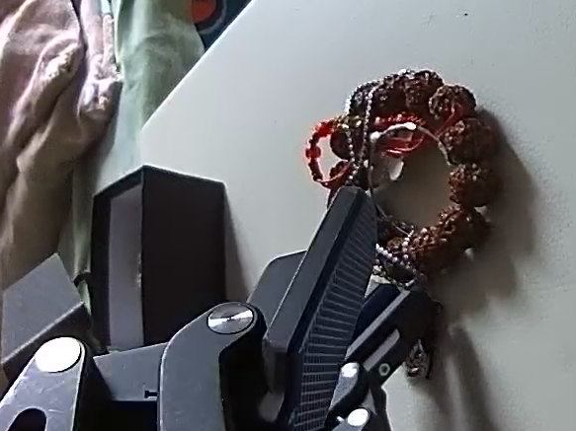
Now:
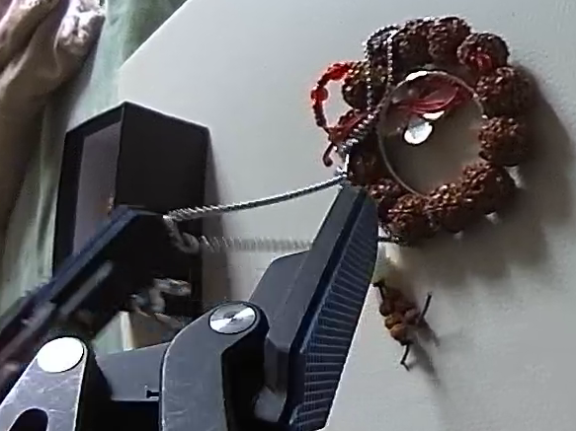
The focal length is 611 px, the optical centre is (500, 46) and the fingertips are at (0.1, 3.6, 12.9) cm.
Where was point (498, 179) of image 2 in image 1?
[468, 219]
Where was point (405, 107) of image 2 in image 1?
[387, 157]
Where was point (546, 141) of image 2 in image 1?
[510, 181]
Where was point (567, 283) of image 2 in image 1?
[536, 307]
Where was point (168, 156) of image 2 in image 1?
[189, 212]
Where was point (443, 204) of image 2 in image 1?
[423, 245]
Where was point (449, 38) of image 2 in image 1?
[422, 91]
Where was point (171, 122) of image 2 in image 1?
[189, 181]
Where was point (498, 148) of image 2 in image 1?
[464, 192]
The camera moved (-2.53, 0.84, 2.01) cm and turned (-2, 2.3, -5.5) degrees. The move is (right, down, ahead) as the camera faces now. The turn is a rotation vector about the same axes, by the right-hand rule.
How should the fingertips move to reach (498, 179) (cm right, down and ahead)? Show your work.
Match in image 1: (468, 219)
Lens distortion: small
Corrected for the turn = (468, 219) rotated by (2, -2.3, 5.5) degrees = (428, 192)
Disparity in x = 428 - 498 = -70 px
Pixels from centre = 428 - 500 = -72 px
Depth = (focal length * move right - pixels from centre * move ahead) / disparity = (611 * (-2.53) - (-72) * 2.01) / (-70) = (-1545.83 - (-144.72)) / (-70) = -1401.11 / (-70) = 20.0 cm
Right of the camera = (x - centre x) * depth / focal length = (498 - 500) * 20.0 / 611 = -0.1 cm
Down from the camera = (y - centre y) * depth / focal length = (179 - 46) * 20.0 / 611 = 4.4 cm
Offset = (right, down, depth) - fingertips = (-0.1, 4.4, 20.0) - (0.1, 3.6, 12.9) = (-0.2, 0.8, 7.1) cm
Between the fingers? no
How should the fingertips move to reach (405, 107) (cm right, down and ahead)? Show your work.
Match in image 1: (387, 157)
Lens distortion: small
Corrected for the turn = (387, 157) rotated by (2, -2.3, 5.5) degrees = (353, 123)
Disparity in x = 353 - 405 = -52 px
Pixels from centre = 353 - 500 = -147 px
Depth = (focal length * move right - pixels from centre * move ahead) / disparity = (611 * (-2.53) - (-147) * 2.01) / (-52) = (-1545.83 - (-295.47)) / (-52) = -1250.36 / (-52) = 24.0 cm
Right of the camera = (x - centre x) * depth / focal length = (405 - 500) * 24.0 / 611 = -3.7 cm
Down from the camera = (y - centre y) * depth / focal length = (107 - 46) * 24.0 / 611 = 2.4 cm
Offset = (right, down, depth) - fingertips = (-3.7, 2.4, 24.0) - (0.1, 3.6, 12.9) = (-3.8, -1.2, 11.1) cm
Between the fingers? no
